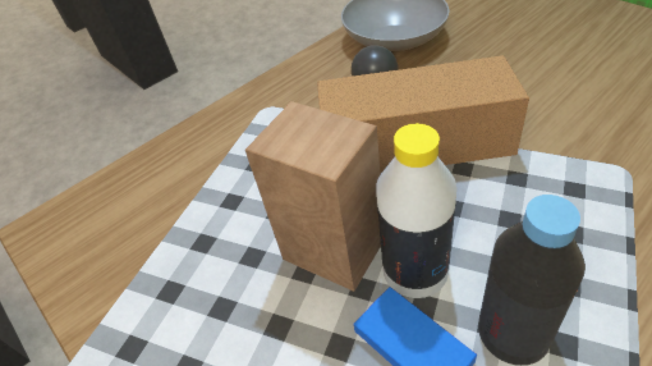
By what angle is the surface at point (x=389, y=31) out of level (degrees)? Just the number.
1

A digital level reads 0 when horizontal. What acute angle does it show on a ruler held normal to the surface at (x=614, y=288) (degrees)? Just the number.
90

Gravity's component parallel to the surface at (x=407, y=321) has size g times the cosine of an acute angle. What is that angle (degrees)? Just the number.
90

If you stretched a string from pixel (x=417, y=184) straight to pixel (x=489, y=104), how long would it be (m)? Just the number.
0.180

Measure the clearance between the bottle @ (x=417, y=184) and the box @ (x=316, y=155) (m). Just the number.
0.009

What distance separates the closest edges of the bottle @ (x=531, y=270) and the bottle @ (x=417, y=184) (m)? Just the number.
0.038

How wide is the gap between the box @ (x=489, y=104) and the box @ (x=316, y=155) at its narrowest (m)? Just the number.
0.045

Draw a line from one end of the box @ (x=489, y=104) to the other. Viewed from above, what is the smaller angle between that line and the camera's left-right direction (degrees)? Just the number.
4

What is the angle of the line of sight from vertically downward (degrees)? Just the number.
43

